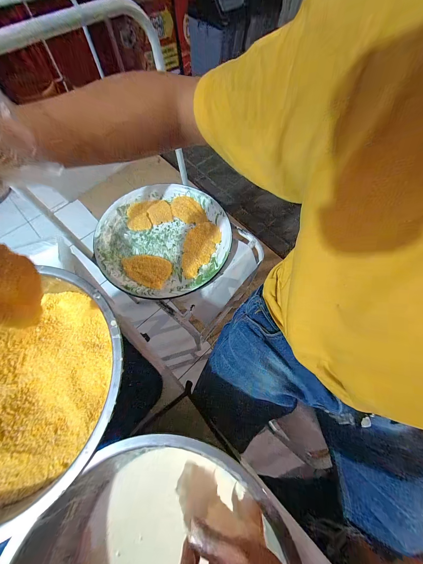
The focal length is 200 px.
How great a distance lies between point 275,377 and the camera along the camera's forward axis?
381 mm

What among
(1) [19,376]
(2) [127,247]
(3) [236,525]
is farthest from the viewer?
(2) [127,247]

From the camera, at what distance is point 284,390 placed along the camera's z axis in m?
0.374

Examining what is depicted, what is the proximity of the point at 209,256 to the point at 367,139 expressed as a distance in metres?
0.481

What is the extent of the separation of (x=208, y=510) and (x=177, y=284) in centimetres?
42.7

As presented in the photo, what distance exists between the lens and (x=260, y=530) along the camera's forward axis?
9.66 inches

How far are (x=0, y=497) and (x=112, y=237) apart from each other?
0.542m

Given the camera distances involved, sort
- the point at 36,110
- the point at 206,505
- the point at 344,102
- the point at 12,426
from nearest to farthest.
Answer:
1. the point at 344,102
2. the point at 36,110
3. the point at 206,505
4. the point at 12,426

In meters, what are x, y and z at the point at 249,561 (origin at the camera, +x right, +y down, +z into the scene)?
(0.039, 0.283, 0.206)

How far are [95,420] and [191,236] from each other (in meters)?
0.484

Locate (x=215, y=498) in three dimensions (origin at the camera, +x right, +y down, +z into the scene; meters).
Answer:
(0.005, 0.303, 0.284)

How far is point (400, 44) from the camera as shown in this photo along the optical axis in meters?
0.101

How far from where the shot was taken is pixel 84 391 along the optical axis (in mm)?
350

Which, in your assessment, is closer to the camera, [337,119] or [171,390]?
[337,119]

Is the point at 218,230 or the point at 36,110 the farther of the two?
the point at 218,230

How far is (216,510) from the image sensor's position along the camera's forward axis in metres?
0.267

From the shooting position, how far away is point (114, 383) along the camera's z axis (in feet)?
0.978

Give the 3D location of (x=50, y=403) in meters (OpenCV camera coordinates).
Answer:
(-0.284, 0.214, 0.358)

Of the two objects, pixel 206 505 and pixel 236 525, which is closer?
pixel 236 525

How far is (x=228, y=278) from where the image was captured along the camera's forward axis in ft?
1.957

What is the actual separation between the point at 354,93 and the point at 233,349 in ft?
1.313

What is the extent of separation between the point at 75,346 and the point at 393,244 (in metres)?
0.463

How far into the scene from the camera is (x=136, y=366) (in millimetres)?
423
